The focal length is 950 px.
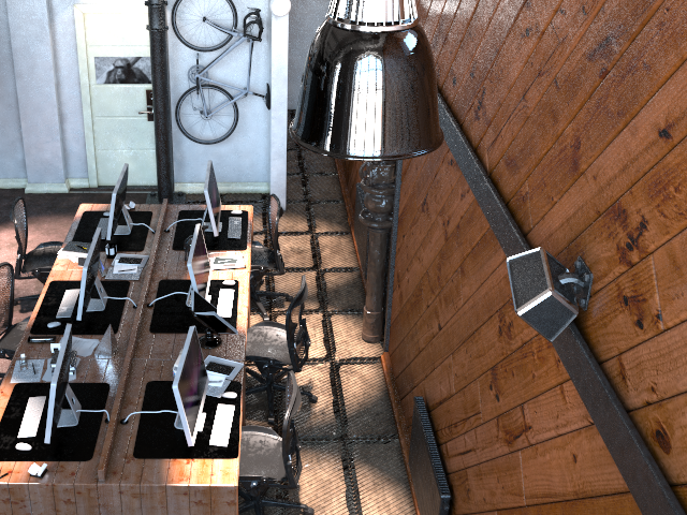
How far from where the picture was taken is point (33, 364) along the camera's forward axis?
274 inches

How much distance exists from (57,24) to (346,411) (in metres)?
5.78

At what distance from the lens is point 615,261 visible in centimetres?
333

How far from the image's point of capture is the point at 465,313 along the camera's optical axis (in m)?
5.55

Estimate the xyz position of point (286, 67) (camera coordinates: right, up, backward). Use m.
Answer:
(-0.63, 2.08, -10.34)

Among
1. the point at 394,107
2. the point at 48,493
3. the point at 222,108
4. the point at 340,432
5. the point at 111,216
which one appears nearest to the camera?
the point at 394,107

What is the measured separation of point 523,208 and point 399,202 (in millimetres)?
3409

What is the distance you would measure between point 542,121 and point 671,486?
1.71 metres

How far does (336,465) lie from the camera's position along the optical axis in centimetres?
727

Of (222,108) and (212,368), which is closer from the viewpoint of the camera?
(212,368)

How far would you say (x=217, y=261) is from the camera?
332 inches

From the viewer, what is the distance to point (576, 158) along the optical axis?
3692mm

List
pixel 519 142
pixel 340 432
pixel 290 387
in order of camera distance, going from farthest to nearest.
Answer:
1. pixel 340 432
2. pixel 290 387
3. pixel 519 142

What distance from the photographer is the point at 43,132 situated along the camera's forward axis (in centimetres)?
1100

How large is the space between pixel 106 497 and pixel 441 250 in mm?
2635

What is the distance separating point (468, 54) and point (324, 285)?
459 centimetres

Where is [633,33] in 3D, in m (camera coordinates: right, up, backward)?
(0.94, 0.73, -3.15)

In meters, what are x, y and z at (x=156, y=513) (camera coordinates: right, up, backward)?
(-1.19, -1.62, -6.00)

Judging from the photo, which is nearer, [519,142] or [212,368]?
[519,142]

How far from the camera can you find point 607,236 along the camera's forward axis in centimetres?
341

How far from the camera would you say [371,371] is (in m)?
8.37

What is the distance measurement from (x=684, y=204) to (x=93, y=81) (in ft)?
30.1
